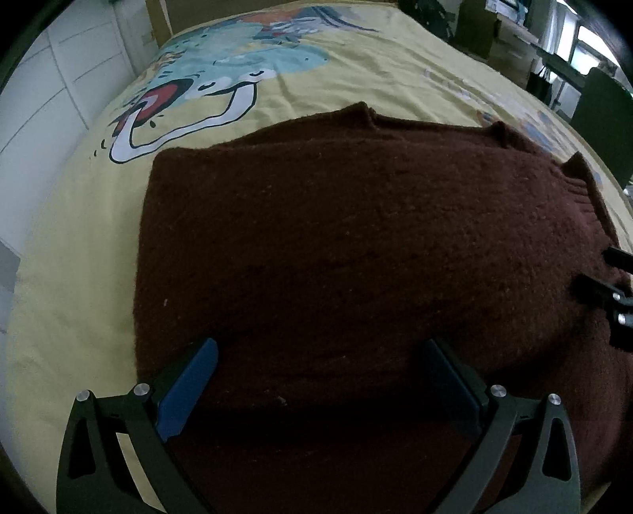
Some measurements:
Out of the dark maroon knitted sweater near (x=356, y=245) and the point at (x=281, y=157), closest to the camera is the dark maroon knitted sweater near (x=356, y=245).
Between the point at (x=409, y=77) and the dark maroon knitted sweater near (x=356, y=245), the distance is 35.3 cm.
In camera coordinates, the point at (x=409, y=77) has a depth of 27.8 cm.
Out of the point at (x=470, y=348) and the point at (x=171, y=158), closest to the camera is the point at (x=470, y=348).
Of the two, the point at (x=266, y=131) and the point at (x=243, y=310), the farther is the point at (x=266, y=131).
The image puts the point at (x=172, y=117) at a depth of 25.7 cm.
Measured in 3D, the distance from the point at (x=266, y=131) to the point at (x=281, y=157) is 6.1 cm.
